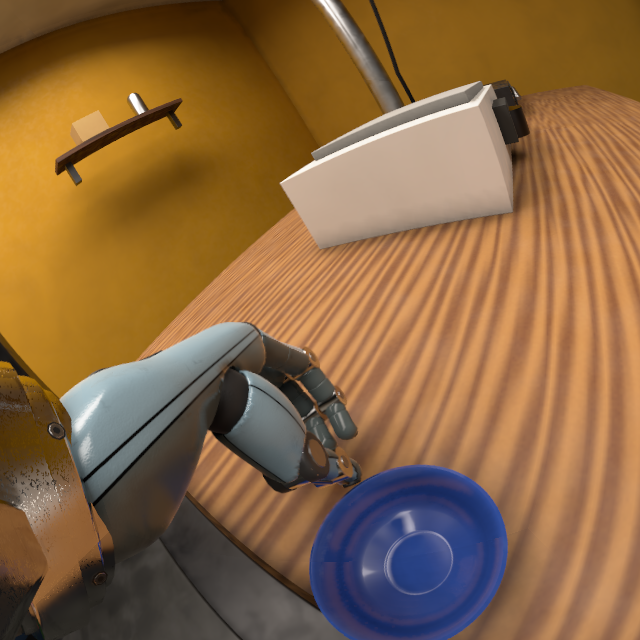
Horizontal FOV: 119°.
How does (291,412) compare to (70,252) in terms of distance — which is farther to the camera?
(70,252)

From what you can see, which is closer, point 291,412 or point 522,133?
point 291,412

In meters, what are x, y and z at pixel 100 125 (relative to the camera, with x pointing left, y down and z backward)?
(1.202, -1.065, -1.145)

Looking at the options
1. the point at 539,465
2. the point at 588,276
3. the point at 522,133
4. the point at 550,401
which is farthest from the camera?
the point at 522,133

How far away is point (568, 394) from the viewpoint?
159mm

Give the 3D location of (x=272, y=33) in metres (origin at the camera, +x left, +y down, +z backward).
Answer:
(0.470, -2.836, -2.091)

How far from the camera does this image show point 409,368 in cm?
26.2

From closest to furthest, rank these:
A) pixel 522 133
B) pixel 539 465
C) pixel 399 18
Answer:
pixel 539 465 < pixel 522 133 < pixel 399 18

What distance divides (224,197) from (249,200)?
0.766 ft

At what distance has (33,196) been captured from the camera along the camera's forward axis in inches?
44.97

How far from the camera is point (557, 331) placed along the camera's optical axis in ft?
0.652

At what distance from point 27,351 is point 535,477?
2.039 m

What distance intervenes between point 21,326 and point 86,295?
1.497ft

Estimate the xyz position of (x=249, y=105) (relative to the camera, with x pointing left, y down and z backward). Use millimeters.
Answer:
(638, -1941, -2272)

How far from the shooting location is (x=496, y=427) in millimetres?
177

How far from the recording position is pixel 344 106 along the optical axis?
2.455 meters

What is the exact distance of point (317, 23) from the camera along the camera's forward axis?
73.73 inches

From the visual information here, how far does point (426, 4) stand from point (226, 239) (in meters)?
2.528

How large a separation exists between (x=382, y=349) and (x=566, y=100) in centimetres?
145.0

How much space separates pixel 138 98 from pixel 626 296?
219.6 centimetres

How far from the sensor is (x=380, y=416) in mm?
239

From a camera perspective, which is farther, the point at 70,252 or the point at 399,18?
the point at 399,18

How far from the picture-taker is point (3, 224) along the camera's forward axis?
101.8 cm
